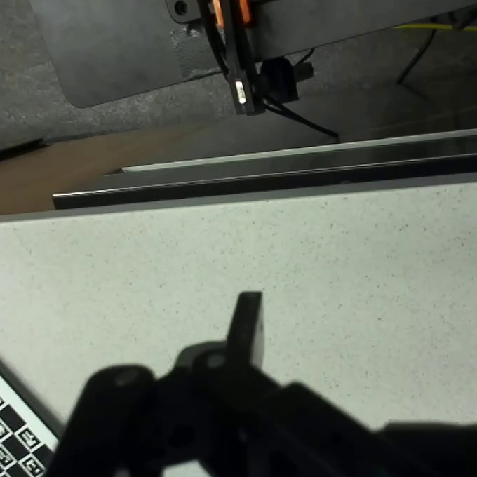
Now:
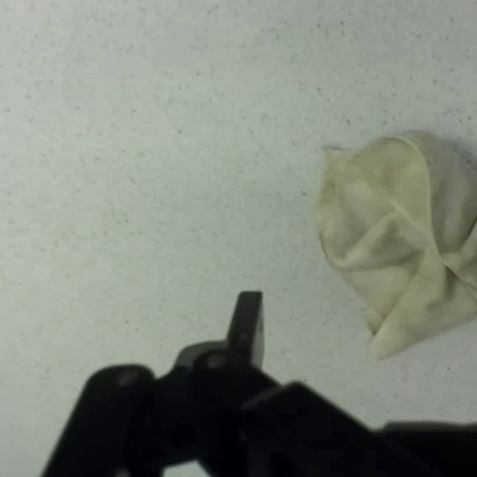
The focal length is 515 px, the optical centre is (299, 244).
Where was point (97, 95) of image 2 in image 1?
[315, 294]
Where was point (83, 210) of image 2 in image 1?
[305, 374]
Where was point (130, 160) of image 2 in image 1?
[341, 338]
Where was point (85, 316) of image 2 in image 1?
hidden
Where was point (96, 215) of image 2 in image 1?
[315, 377]
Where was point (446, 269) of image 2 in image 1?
out of view
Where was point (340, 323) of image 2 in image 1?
out of view
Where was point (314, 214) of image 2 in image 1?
out of view
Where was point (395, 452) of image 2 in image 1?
on the gripper
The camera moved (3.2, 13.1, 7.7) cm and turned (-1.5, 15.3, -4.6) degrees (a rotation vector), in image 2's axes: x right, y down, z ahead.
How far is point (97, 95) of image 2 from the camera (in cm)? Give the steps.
Match in image 1: (315, 294)
Lens distortion: small
Corrected for the turn = (315, 294) rotated by (1.5, -15.3, 4.6) degrees = (172, 277)
Disparity in y = 277 - 95 = 182 px
Pixels from centre = 277 - 244 = 33 px
Depth = (focal length · move down - pixels from centre · move ahead) / disparity = (515 · 13.1 - 33 · 7.7) / 182 = (6746.5 - 254.1) / 182 = 6492.4 / 182 = 35.7 cm
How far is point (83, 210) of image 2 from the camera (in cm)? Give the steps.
Match in image 1: (305, 374)
Lens distortion: small
Corrected for the turn = (305, 374) rotated by (1.5, -15.3, 4.6) degrees = (155, 359)
Disparity in y = 359 - 210 = 149 px
Pixels from centre = 359 - 244 = 115 px
Depth = (focal length · move down - pixels from centre · move ahead) / disparity = (515 · 13.1 - 115 · 7.7) / 149 = (6746.5 - 885.5) / 149 = 5861 / 149 = 39.3 cm
